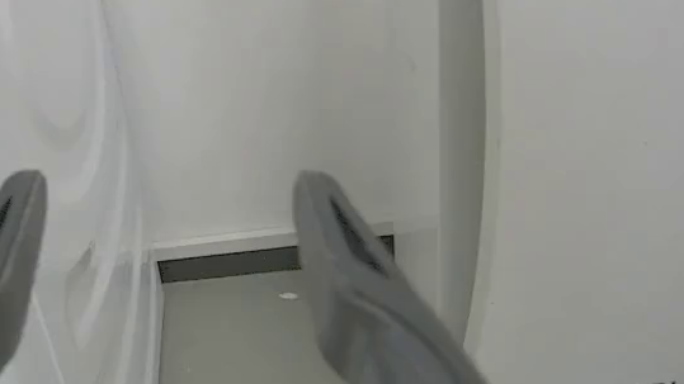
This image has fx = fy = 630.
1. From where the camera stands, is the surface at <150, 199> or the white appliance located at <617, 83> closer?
the white appliance located at <617, 83>
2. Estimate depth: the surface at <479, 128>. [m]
0.517 m
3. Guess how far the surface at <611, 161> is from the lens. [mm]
492 mm
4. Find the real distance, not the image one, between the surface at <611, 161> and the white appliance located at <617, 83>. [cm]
5.8 cm
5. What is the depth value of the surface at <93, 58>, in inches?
23.3 in
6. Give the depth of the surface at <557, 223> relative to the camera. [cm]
51.3 cm
